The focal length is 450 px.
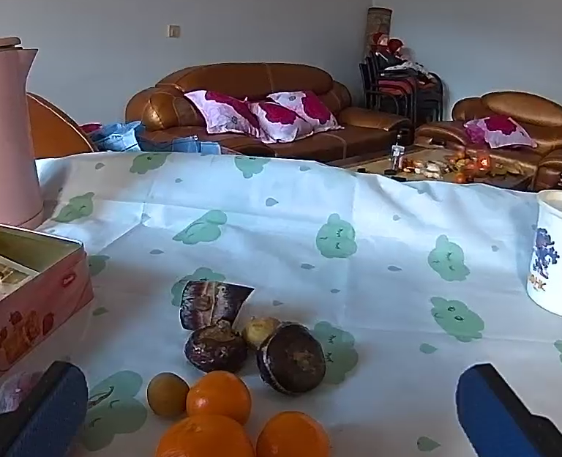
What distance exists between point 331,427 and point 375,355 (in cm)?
7.7

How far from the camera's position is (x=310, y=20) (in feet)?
12.49

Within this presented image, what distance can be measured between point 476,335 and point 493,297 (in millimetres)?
76

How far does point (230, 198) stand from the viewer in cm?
51.8

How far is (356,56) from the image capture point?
4.44 metres

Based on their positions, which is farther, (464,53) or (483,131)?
(464,53)

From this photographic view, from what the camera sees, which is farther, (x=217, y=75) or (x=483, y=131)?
(x=483, y=131)

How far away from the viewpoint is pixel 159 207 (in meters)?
0.51

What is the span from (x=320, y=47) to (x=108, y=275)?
13.335 feet

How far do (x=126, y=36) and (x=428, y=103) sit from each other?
9.135 feet

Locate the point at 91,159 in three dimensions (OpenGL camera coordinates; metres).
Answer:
(-0.255, 0.094, -0.565)

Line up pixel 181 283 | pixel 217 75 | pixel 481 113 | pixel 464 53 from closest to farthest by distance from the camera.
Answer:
pixel 181 283, pixel 217 75, pixel 481 113, pixel 464 53

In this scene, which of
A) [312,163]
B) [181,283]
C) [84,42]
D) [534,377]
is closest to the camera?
[534,377]

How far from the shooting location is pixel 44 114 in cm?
136.3

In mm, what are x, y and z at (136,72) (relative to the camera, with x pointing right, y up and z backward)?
(-952, 1040, -2748)

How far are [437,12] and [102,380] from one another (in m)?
4.68

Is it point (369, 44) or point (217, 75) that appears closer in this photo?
point (217, 75)

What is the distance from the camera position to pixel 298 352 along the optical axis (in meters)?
0.26

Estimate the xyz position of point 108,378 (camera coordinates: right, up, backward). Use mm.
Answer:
(-111, -97, -264)

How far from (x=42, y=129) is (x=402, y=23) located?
13.225ft

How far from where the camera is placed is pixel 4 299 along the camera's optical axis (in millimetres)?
255

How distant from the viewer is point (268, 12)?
11.253 ft

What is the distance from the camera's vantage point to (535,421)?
0.08 meters
